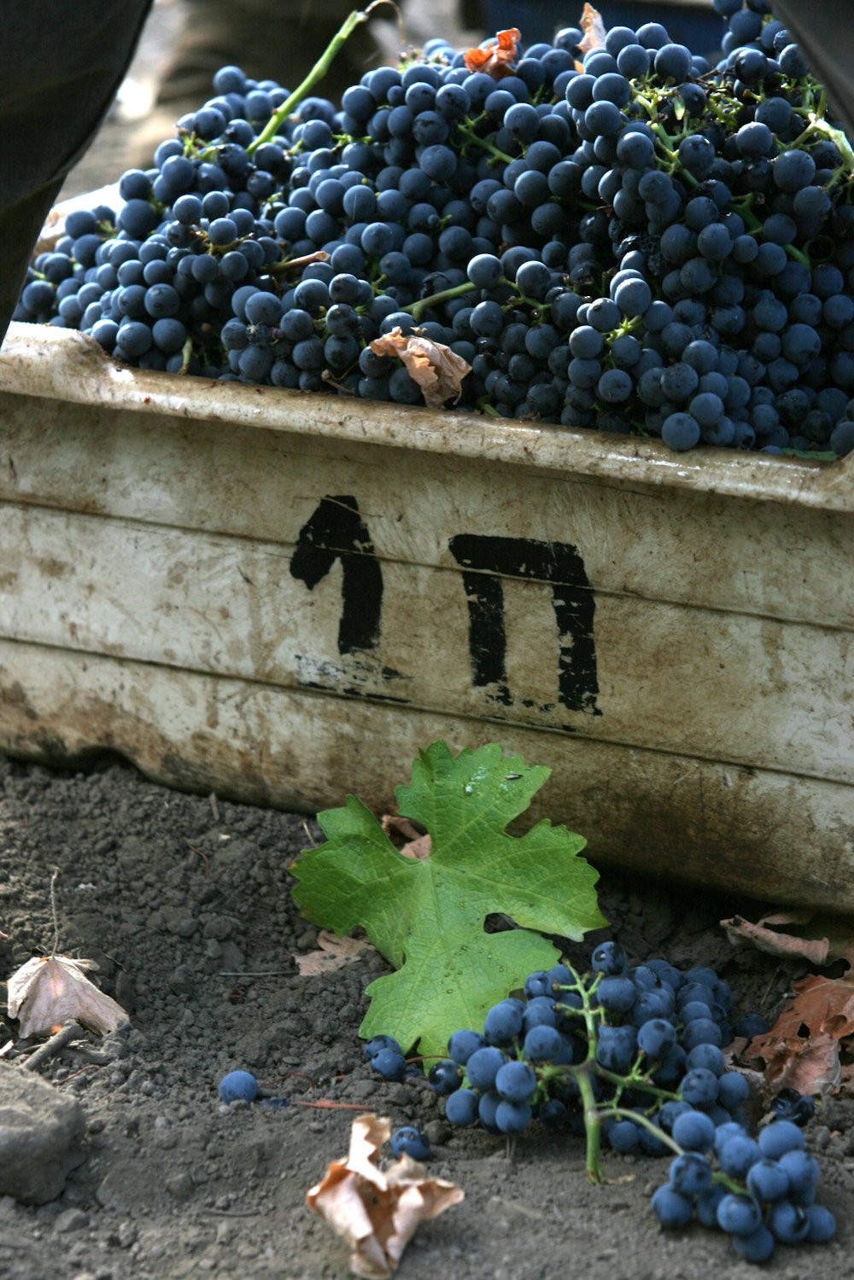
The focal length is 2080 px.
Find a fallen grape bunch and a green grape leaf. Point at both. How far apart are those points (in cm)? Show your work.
Fallen grape bunch: pixel (638, 1092), depth ≈ 64.0 cm
Green grape leaf: pixel (449, 893), depth ≈ 71.9 cm
Gap in the image plane ≈ 7.7 cm
Depth gap = 71.9 − 64.0 = 7.9 cm
Straight-line distance = √(gap in the image plane² + depth gap²) = √(7.7² + 7.9²) = 11.0 cm
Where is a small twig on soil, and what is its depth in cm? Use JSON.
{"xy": [54, 909], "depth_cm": 75.1}
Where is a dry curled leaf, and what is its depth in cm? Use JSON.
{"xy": [426, 365], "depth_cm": 72.5}
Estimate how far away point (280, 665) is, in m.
0.790
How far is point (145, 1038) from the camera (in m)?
0.694
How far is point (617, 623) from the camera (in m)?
0.732
